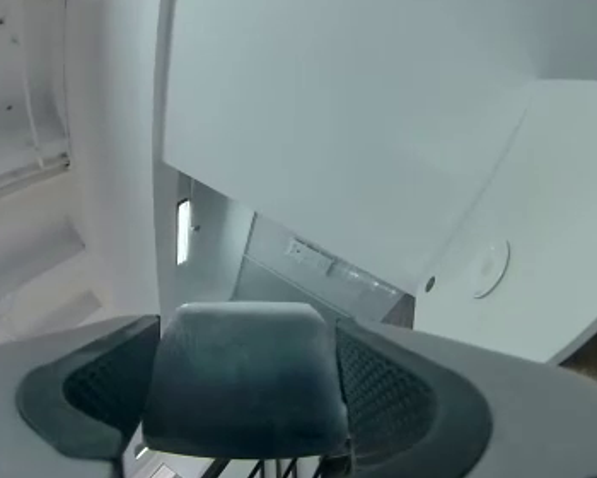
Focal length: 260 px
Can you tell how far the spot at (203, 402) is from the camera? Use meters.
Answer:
~0.078m
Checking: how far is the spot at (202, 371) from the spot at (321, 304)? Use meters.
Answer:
~4.676m
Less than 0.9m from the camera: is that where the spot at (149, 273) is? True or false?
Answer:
false
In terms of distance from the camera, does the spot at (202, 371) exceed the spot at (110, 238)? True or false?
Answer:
false
